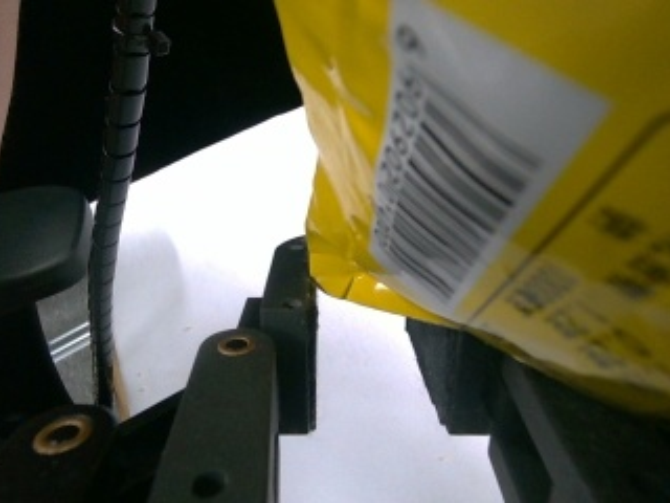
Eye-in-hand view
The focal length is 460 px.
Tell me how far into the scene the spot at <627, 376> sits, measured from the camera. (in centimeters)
Approx. 5.5 centimeters.
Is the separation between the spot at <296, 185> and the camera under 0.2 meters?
No.
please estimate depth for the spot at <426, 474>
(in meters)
Approx. 0.184 meters.
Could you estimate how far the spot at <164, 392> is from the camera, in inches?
Approx. 9.3 inches.
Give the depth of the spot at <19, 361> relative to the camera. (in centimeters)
Approx. 29.0 centimeters.
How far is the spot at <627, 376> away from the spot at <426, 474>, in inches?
Approx. 5.9 inches.
